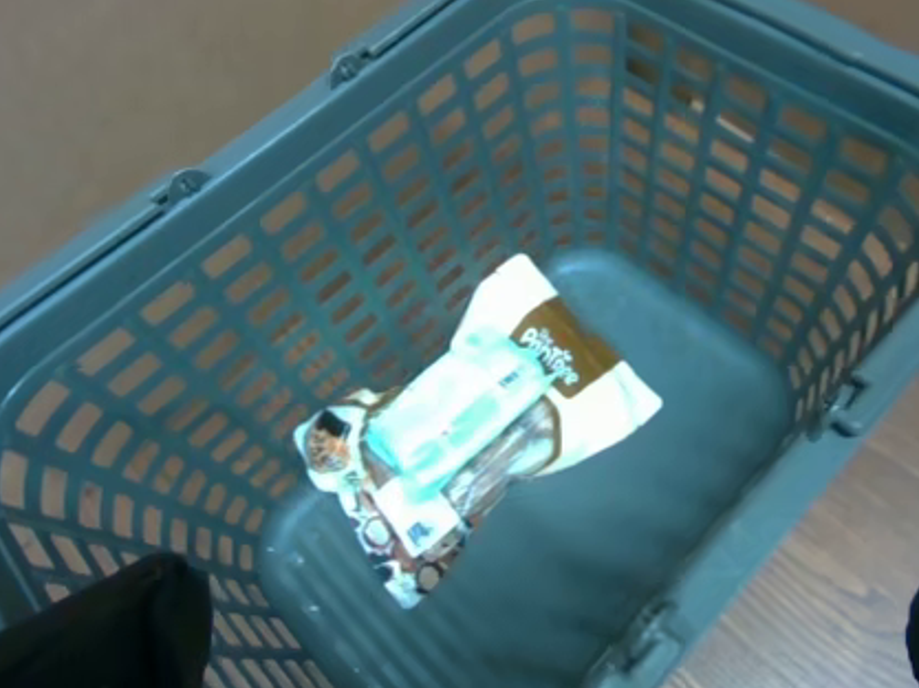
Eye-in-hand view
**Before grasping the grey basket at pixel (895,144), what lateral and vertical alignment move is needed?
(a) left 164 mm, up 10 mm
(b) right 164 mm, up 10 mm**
b

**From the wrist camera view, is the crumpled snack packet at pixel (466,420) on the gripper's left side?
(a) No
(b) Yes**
b

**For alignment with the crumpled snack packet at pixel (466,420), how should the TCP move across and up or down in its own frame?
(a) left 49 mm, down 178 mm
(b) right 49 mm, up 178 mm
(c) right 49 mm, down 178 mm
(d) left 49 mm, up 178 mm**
a

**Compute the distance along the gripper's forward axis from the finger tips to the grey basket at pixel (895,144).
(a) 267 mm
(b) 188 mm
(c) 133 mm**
a

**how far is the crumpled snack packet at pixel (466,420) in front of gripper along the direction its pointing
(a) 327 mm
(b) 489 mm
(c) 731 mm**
a

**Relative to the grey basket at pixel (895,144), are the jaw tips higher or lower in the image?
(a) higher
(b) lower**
b

